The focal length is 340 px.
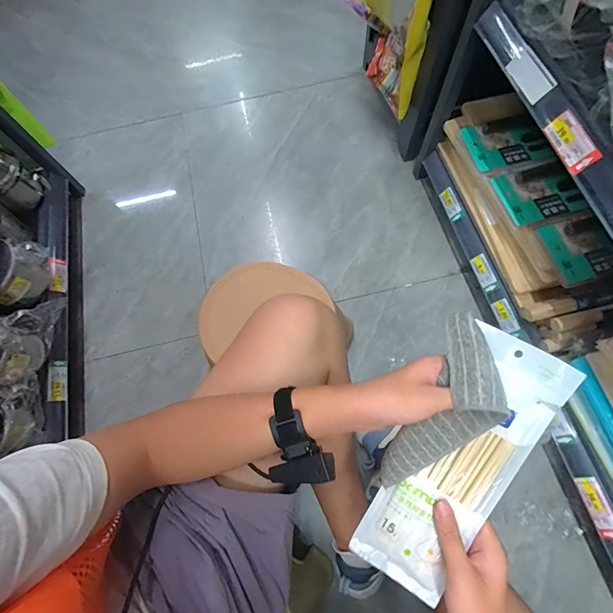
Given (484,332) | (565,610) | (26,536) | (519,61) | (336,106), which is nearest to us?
(26,536)

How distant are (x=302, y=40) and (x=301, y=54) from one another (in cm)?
4.5

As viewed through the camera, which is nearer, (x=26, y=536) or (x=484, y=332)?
(x=26, y=536)

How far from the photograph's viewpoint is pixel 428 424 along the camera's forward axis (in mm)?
363

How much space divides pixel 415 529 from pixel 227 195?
874 millimetres

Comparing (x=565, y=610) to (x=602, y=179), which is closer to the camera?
(x=602, y=179)

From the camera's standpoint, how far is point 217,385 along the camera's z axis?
1.444ft

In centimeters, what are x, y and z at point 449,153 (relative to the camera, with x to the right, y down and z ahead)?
(35.6, -38.3, 85.2)

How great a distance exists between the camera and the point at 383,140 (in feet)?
3.415

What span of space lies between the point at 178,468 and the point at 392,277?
0.678 m

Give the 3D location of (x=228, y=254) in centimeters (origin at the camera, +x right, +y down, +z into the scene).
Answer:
(-20.5, -13.6, 89.5)

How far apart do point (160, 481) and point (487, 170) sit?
0.810 metres

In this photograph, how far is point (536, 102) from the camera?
0.536 meters

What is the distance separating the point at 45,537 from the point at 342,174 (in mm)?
974

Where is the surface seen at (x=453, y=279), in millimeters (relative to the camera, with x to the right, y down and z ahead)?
(381, -70, 883)

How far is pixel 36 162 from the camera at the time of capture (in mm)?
836

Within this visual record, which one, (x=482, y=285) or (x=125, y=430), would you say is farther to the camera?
(x=482, y=285)

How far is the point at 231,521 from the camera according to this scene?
40.9 centimetres

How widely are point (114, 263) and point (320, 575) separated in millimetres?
861

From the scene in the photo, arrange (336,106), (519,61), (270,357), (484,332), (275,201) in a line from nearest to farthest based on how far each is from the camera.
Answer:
(484,332) → (270,357) → (519,61) → (275,201) → (336,106)

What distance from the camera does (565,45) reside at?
491 millimetres

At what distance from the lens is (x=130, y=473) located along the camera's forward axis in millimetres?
356

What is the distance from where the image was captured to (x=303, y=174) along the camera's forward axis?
3.231ft
